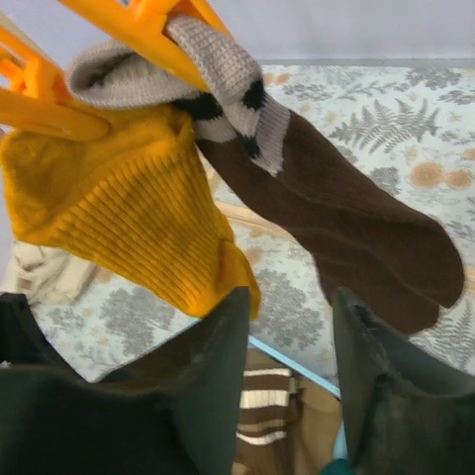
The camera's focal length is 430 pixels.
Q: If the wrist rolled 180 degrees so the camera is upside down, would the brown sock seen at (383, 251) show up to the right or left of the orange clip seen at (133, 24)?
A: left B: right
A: A
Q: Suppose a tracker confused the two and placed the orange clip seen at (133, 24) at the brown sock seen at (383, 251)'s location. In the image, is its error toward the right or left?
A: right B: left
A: A
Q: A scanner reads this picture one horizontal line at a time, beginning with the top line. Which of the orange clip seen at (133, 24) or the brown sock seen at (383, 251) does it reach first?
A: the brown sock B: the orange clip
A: B
